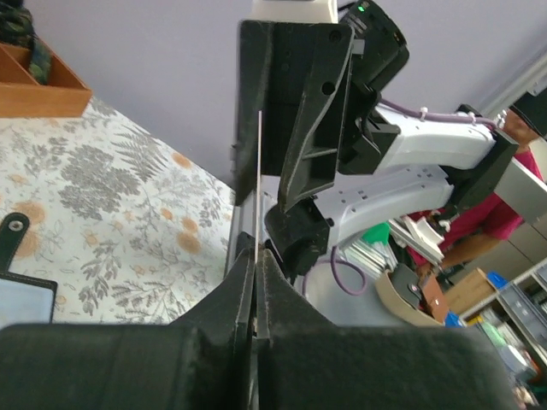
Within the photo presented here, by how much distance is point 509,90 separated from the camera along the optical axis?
73.7 centimetres

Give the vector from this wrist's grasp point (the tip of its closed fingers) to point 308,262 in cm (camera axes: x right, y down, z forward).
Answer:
(5.1, 5.4, 32.7)

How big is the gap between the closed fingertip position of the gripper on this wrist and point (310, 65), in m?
0.135

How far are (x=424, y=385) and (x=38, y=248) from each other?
0.407 metres

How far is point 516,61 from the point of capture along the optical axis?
0.727 m

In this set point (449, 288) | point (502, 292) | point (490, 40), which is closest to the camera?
point (490, 40)

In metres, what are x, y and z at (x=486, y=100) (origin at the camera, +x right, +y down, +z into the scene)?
(0.439, -0.216, 0.767)

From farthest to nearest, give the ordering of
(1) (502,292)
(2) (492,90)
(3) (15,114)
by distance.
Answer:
(1) (502,292) > (2) (492,90) > (3) (15,114)

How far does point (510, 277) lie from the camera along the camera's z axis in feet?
14.571

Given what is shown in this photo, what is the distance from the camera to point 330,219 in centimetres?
47.5

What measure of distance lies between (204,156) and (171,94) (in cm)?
14.4

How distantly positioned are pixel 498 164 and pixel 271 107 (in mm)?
376

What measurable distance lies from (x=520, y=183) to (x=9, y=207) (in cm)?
106.3

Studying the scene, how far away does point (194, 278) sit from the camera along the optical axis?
0.477m

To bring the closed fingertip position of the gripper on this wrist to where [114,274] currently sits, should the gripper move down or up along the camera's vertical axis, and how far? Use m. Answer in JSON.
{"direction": "down", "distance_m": 0.056}

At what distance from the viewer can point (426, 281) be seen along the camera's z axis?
857 mm

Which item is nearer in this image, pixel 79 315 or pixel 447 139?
pixel 79 315

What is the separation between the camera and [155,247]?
468 millimetres

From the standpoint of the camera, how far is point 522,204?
3.150 feet

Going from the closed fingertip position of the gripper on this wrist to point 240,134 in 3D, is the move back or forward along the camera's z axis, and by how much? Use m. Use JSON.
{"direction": "forward", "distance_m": 0.056}

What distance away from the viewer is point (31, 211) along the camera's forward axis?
1.246 feet

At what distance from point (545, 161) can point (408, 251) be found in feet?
13.103

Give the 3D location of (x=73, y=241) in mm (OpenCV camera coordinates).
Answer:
(-217, 39, 389)

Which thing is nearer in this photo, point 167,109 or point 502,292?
point 167,109

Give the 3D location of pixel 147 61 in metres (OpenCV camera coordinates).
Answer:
(-0.234, -0.267, 0.673)

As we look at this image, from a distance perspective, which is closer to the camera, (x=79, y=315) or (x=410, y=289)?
(x=79, y=315)

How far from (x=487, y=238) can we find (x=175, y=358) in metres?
1.713
